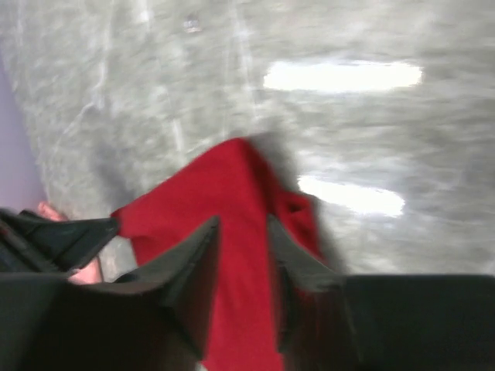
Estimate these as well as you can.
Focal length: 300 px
**Report the distance the red cloth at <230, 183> lies ahead of the fingertips along the gripper's heading. A rough figure will do. Don't use digits.**
three inches

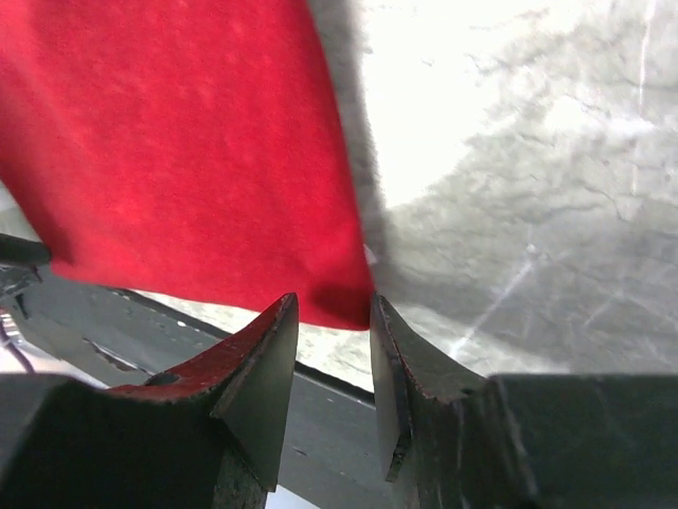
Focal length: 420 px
**Report the distance the red cloth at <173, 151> lies ahead of the fingertips along the gripper's heading. A rough figure will do. Don't use digits.**
two inches

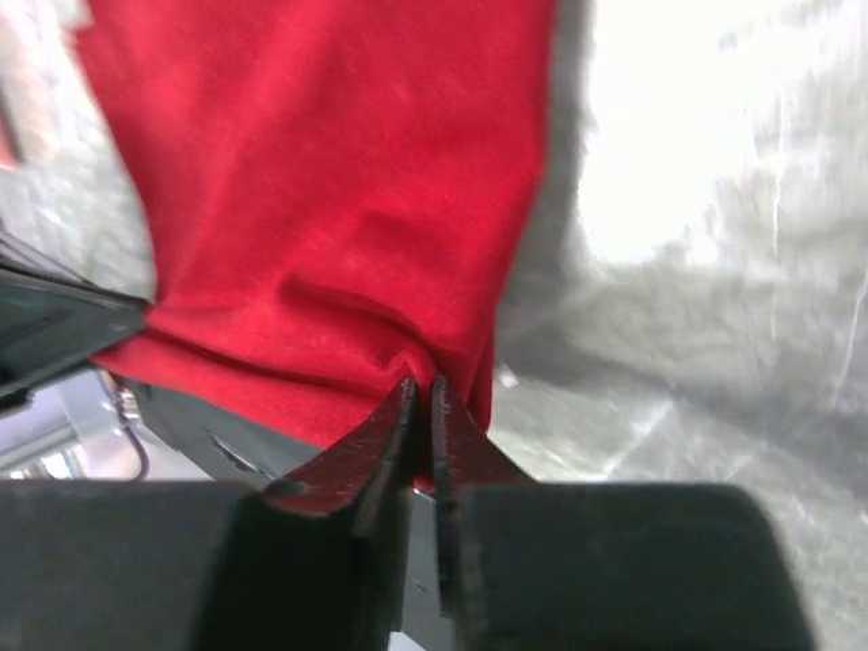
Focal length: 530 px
**Report the distance the red cloth at <332, 156> lies ahead of the fingertips along the gripper's heading. A rough figure will do. Don't use digits.**
three inches

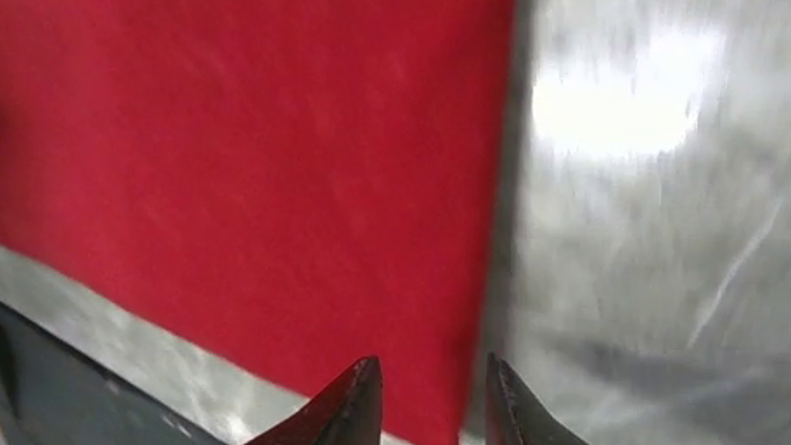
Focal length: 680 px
**Report the distance the red cloth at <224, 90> lies ahead of the fingertips along the gripper's heading. A rough figure will do. Don't use digits.**
three inches

